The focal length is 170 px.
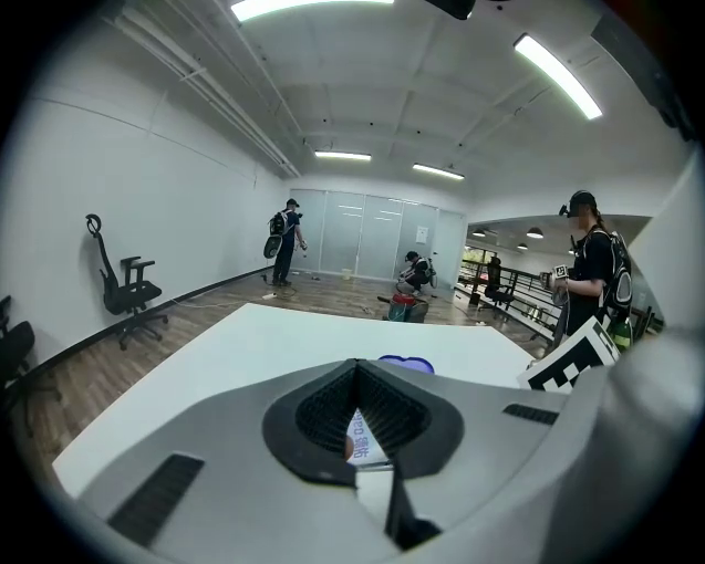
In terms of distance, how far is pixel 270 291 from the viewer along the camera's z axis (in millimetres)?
2622

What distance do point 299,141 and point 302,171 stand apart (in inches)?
35.40

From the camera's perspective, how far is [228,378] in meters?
0.21

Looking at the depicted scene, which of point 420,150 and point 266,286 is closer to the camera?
point 266,286

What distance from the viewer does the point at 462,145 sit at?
110.11 inches

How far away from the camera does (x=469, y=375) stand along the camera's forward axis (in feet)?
0.94

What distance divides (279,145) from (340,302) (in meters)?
3.87

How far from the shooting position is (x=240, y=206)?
8.944 feet

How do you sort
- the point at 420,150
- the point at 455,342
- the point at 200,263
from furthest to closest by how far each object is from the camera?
the point at 420,150 → the point at 200,263 → the point at 455,342

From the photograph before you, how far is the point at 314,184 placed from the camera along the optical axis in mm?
4182

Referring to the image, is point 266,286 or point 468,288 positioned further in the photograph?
point 468,288

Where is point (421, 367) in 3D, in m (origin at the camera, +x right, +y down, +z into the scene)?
(0.115, 0.145, 0.252)

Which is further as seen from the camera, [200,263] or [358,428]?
[200,263]

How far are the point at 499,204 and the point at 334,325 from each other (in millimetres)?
4753

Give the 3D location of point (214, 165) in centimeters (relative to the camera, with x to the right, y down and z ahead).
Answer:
(-218.3, -184.1, 185.1)

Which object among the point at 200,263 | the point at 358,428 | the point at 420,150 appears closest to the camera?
the point at 358,428

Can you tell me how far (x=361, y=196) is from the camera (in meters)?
4.20

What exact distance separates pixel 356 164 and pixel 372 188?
83.4 centimetres

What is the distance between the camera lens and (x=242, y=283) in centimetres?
280.7

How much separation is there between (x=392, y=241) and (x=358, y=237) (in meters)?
0.94

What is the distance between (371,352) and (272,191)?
4.68 metres

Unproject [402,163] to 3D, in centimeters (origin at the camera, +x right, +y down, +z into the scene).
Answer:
(138.1, -330.5, 395.6)

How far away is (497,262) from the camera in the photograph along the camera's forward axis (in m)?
2.66
